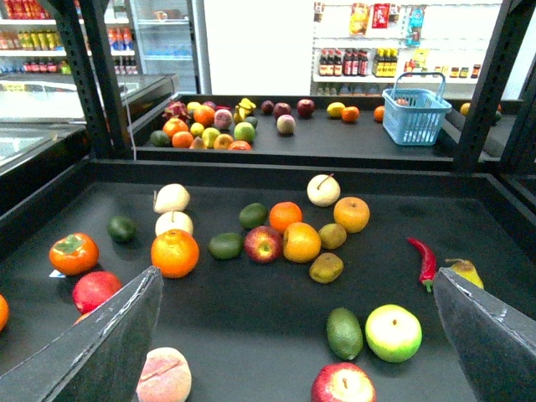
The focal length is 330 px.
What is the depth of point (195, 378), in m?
0.51
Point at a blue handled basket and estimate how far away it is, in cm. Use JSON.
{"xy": [415, 113], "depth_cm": 135.4}
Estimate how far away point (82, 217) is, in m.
0.90
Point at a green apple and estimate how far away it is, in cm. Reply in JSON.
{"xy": [393, 332], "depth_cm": 51.1}
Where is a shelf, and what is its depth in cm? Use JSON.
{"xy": [251, 322], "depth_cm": 59.9}
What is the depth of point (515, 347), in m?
0.07
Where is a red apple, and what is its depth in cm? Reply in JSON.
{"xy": [264, 244], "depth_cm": 71.0}
